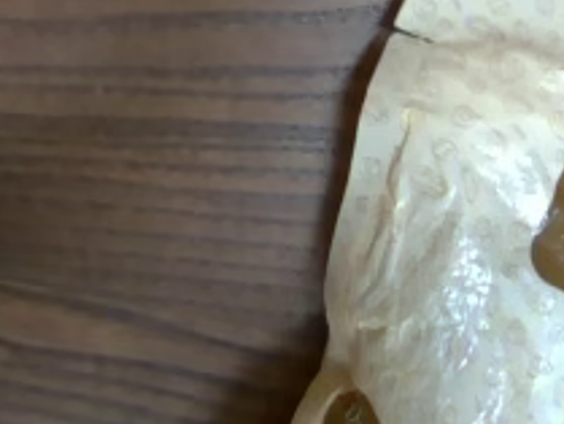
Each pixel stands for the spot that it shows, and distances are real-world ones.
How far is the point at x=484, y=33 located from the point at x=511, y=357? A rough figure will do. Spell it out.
seven centimetres
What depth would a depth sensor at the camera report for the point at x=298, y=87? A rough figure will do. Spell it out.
twenty centimetres
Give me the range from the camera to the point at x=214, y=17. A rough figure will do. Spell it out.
twenty centimetres
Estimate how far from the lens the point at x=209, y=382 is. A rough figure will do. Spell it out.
twenty-one centimetres
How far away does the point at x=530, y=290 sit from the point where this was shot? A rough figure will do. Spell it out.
eighteen centimetres
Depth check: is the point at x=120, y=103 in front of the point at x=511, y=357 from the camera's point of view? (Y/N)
N
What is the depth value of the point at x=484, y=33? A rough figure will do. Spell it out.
nineteen centimetres
